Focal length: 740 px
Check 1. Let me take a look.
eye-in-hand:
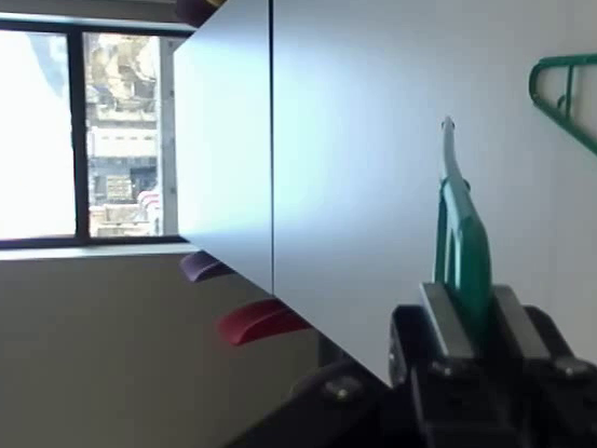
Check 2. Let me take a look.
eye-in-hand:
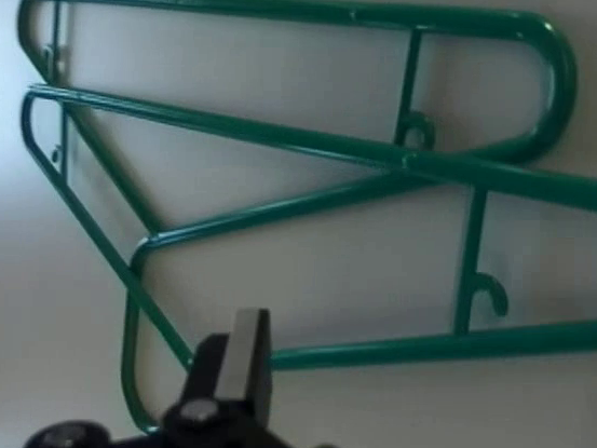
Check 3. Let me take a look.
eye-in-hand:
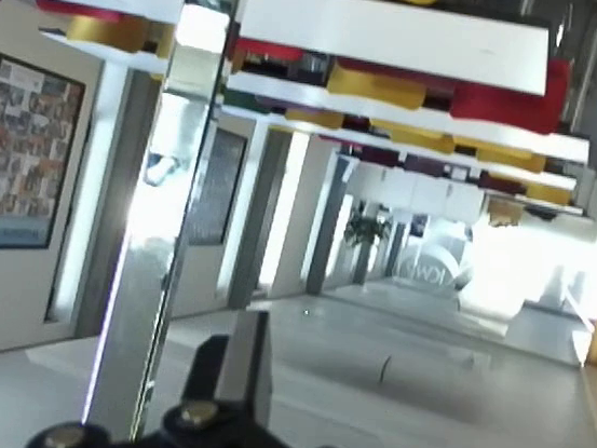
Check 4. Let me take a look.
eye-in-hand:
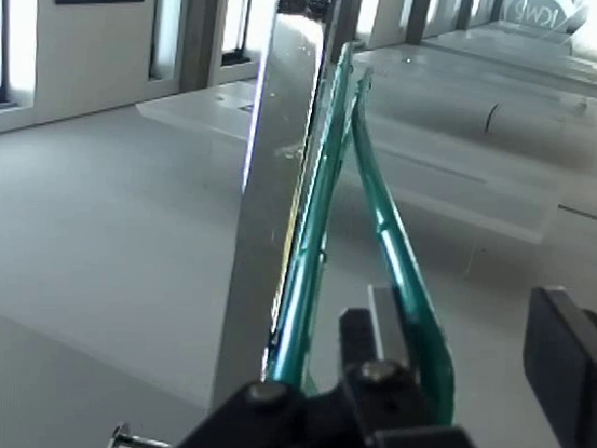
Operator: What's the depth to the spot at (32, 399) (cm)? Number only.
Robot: 170
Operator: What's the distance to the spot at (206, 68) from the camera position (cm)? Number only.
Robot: 609
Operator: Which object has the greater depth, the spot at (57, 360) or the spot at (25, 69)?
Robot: spot at (25, 69)
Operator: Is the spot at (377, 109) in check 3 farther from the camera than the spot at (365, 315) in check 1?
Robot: yes
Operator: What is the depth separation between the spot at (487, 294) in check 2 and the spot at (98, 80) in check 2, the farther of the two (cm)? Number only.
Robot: 20
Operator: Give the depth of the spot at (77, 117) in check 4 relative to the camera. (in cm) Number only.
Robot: 519
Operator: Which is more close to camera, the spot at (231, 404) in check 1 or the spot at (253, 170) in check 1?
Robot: spot at (253, 170) in check 1
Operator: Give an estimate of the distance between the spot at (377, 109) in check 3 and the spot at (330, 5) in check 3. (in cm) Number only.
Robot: 171
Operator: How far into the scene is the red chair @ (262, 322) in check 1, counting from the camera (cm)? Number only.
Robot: 189
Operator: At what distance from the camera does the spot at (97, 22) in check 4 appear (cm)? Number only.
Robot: 504
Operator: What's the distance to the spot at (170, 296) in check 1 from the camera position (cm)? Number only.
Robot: 350
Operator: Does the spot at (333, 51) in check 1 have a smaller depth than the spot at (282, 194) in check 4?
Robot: no
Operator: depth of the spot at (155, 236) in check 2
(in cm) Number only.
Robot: 39
